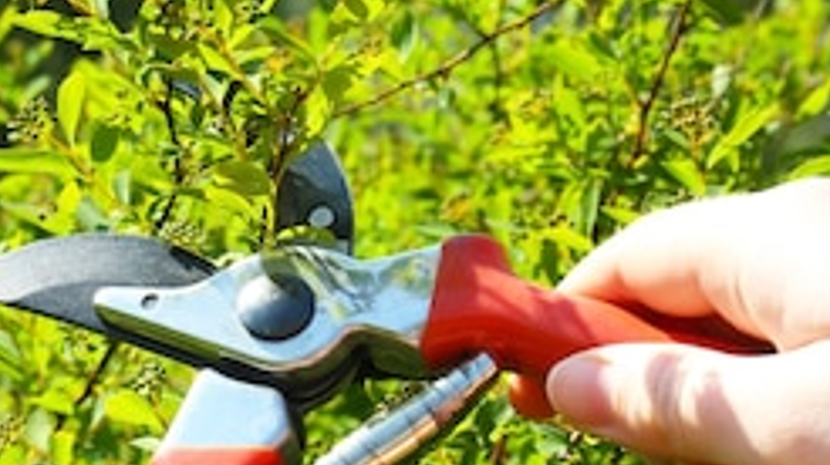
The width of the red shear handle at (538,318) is 20 millimeters.
